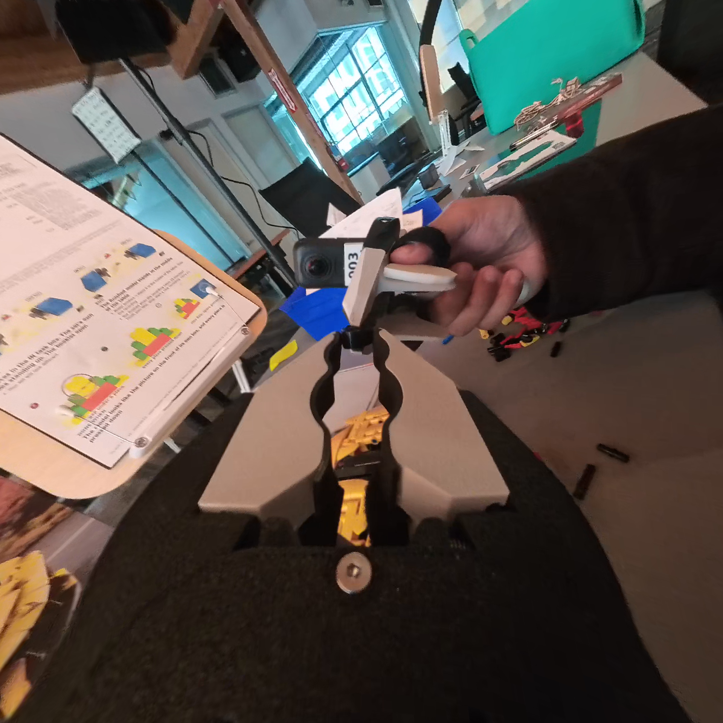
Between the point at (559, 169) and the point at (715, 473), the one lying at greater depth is the point at (559, 169).
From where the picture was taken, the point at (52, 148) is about two thousand nine hundred forty-six millimetres away.
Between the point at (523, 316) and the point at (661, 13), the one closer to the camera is the point at (523, 316).
